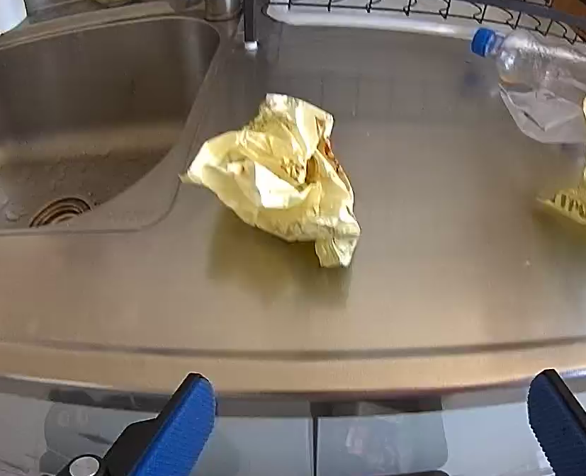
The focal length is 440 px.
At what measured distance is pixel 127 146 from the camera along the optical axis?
0.645 m

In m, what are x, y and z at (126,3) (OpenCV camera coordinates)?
(-0.251, -0.330, 0.526)

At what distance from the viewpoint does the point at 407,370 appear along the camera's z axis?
0.194 metres

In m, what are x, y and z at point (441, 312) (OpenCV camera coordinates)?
(0.076, 0.038, 0.213)

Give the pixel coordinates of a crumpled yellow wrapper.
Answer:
[282,172]

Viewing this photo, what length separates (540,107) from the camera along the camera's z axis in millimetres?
291

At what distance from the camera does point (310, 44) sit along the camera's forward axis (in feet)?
1.318

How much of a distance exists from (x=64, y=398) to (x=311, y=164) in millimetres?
189

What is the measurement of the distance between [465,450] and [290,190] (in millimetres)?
393

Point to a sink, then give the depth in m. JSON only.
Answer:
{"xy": [20, 122], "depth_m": 0.622}

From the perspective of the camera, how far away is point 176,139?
0.637m

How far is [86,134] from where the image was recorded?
0.645 metres

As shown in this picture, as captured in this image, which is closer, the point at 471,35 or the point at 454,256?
the point at 454,256

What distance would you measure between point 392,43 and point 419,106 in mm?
119

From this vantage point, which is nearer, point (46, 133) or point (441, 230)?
point (441, 230)

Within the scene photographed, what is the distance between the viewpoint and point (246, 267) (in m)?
0.235

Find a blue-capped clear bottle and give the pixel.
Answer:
[544,66]

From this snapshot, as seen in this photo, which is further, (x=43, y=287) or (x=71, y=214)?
(x=71, y=214)

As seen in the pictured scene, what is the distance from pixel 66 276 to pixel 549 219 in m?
0.307

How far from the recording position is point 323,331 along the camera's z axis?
209 mm
